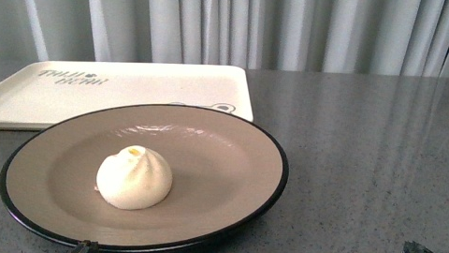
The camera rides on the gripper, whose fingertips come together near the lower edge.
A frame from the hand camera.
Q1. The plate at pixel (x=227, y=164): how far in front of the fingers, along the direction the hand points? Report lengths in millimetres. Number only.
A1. 221

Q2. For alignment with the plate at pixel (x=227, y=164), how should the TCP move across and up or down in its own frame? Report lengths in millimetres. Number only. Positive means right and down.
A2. (5, 97)

